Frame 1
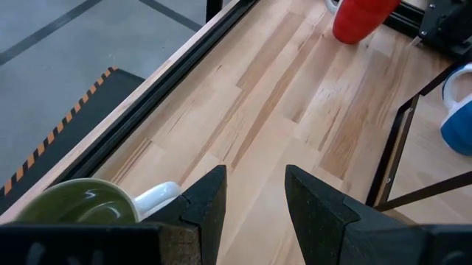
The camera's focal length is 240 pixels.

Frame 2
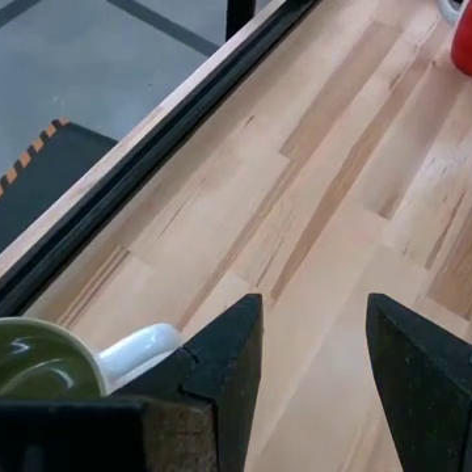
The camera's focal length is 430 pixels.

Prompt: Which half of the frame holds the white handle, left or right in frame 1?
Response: Left.

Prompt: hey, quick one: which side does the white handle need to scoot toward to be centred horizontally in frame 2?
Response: Right.

